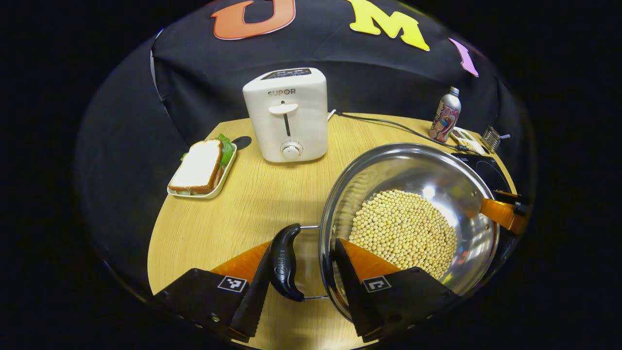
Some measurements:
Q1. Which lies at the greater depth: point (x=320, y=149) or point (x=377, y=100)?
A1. Point (x=377, y=100).

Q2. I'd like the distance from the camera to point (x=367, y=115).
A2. 39.1 cm.

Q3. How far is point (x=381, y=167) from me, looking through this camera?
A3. 17.1 cm.

